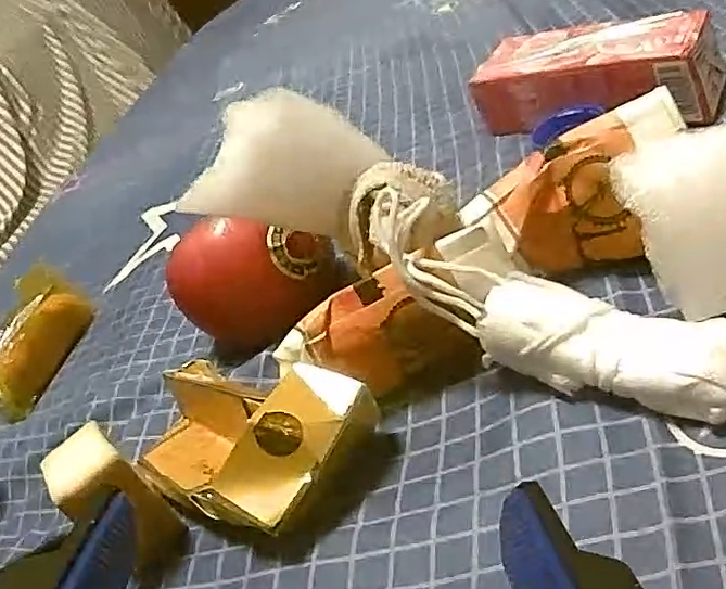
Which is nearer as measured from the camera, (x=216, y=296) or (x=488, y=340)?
(x=488, y=340)

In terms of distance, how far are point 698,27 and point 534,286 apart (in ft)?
0.57

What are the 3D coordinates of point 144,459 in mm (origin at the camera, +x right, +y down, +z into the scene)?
(-84, 64, 242)

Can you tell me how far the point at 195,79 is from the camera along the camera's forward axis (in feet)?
2.74

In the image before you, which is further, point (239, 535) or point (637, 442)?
point (239, 535)

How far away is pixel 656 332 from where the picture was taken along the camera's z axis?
6.66 inches

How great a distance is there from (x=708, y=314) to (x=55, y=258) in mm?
549

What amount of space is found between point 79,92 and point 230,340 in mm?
1513

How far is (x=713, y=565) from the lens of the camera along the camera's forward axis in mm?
130

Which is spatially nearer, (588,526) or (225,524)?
(588,526)

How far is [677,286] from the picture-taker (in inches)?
6.75

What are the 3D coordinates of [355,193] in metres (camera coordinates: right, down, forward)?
(-0.003, -0.038, 0.249)

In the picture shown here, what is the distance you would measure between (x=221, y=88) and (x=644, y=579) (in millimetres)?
696

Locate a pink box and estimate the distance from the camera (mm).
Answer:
[597,71], 281 mm

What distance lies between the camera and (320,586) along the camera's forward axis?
0.18 m

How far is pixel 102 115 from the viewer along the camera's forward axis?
157.7cm

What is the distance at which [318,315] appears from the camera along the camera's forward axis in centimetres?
22.3

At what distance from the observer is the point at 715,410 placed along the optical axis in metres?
0.15
